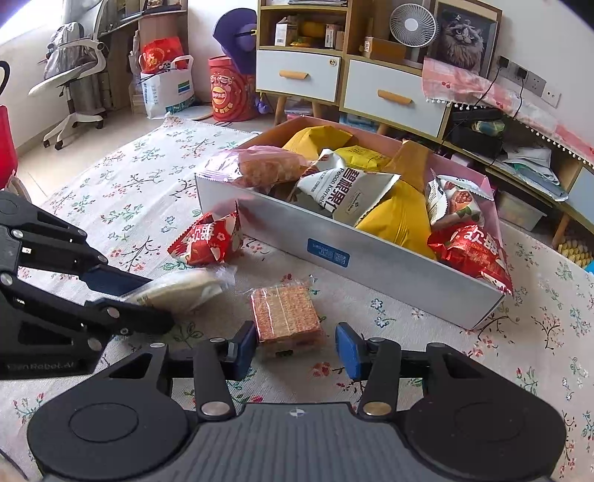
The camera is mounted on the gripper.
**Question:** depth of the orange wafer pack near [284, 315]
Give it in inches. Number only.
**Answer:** 5

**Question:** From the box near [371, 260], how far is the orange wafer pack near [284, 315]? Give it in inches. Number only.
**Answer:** 3

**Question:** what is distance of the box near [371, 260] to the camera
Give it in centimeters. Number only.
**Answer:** 18

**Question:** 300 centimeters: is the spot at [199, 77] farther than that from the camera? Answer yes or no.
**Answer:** no

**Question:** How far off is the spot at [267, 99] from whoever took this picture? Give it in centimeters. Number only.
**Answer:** 110

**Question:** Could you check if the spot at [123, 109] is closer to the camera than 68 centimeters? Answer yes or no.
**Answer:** no

